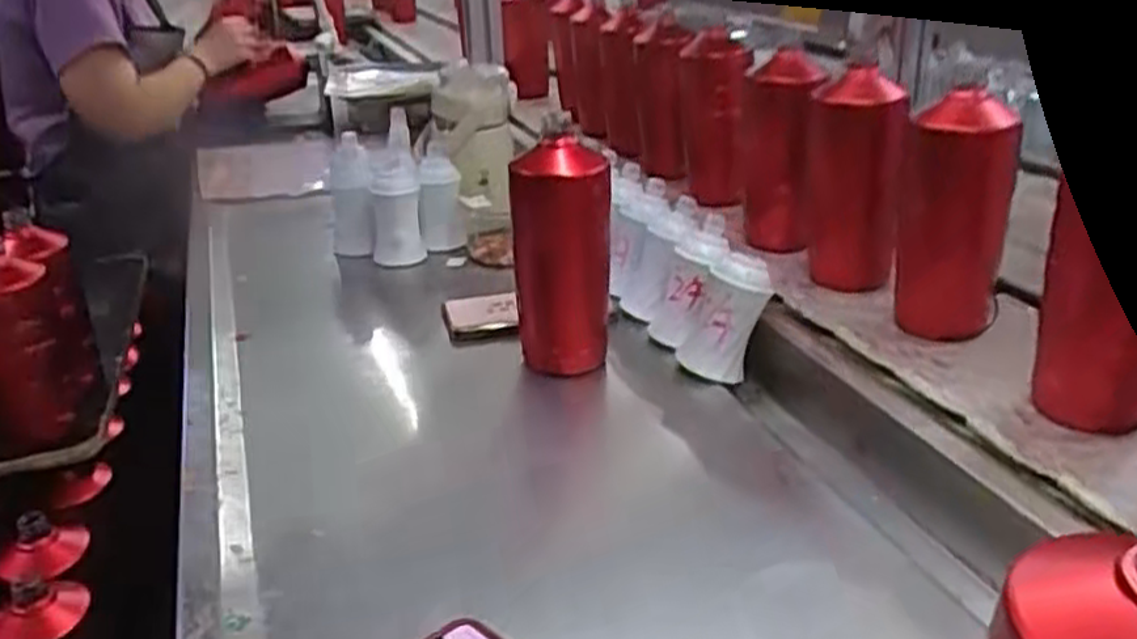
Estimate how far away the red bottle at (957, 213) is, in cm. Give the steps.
Opposite edges: (971, 85), (941, 341)
Real span ≈ 21.6 cm
Span in pixels = sqrt((971 - 941)^2 + (341 - 85)^2) = 258 px
Focal length ≈ 920 px
Depth = focal length * real span / span in pixels = 920 * 21.6 / 258 = 77.0 cm
